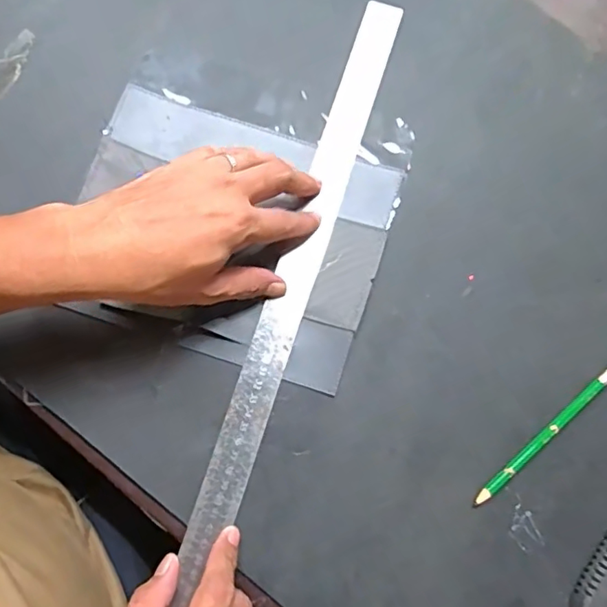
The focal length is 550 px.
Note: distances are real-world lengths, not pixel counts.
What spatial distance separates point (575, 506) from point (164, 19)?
1.543 ft

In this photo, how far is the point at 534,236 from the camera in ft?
1.36

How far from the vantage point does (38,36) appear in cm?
42.5

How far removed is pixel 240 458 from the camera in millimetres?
362

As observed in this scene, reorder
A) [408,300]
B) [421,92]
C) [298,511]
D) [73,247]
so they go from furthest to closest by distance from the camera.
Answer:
[421,92] > [408,300] > [298,511] > [73,247]

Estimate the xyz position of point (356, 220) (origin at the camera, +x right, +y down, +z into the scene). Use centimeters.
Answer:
(3.9, -6.1, 40.7)

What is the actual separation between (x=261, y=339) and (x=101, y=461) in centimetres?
13.7

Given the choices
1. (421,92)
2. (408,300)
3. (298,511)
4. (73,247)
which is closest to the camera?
(73,247)

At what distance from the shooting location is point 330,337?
0.38 meters

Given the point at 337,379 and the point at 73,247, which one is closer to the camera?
the point at 73,247

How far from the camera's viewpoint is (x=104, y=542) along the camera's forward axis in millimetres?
421

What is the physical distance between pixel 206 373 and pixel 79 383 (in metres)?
0.09

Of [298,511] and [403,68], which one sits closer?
[298,511]

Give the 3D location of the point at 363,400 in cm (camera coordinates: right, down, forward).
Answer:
(4.1, 6.7, 37.8)

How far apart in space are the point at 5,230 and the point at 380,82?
294 millimetres

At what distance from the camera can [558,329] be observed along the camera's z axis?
400mm

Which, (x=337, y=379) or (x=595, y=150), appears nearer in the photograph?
(x=337, y=379)

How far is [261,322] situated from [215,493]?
11.9 cm

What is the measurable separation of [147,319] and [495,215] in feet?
0.87

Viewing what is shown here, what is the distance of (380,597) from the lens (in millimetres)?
347

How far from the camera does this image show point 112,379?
371 mm

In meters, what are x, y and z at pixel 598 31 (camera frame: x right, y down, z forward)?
(0.239, -0.220, 0.465)

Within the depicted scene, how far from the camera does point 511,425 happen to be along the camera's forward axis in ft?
1.25
